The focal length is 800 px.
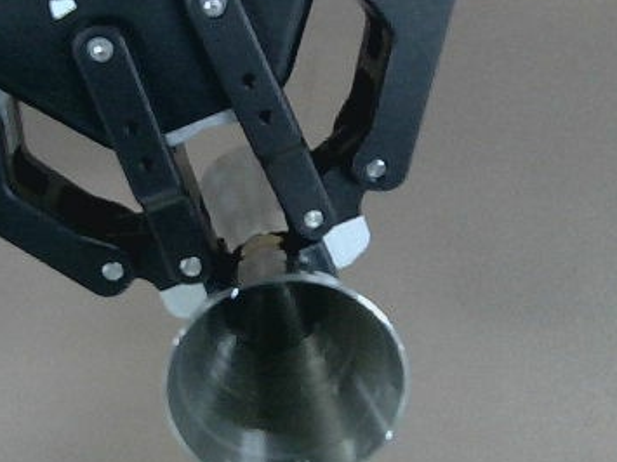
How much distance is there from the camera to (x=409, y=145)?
0.185 metres

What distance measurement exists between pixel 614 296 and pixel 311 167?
24.3 centimetres

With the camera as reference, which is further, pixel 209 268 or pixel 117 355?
pixel 117 355

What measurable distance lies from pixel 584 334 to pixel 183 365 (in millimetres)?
266

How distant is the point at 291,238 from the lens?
0.194 m

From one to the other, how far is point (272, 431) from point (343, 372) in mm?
20

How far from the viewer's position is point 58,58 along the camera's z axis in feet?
0.544

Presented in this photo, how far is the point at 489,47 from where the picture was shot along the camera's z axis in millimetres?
371

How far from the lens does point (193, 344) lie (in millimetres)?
162

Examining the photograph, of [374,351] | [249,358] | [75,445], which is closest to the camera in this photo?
[374,351]

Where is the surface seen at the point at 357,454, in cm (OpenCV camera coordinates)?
(0.9, 4.4, 15.9)

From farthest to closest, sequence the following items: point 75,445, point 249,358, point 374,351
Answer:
point 75,445
point 249,358
point 374,351

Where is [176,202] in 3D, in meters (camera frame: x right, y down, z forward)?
(-0.030, -0.006, 0.180)

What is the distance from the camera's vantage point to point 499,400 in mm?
376

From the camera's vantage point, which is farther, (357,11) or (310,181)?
(357,11)

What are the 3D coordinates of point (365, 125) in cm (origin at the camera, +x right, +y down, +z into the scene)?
(1.3, -2.4, 18.5)

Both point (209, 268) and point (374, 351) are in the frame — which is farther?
point (209, 268)

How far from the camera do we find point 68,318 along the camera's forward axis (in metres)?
0.360

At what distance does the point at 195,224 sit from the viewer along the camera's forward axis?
0.603ft

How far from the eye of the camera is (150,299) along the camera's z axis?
36.2 cm

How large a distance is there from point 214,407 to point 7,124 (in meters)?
0.078

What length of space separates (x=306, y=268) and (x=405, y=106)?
43mm
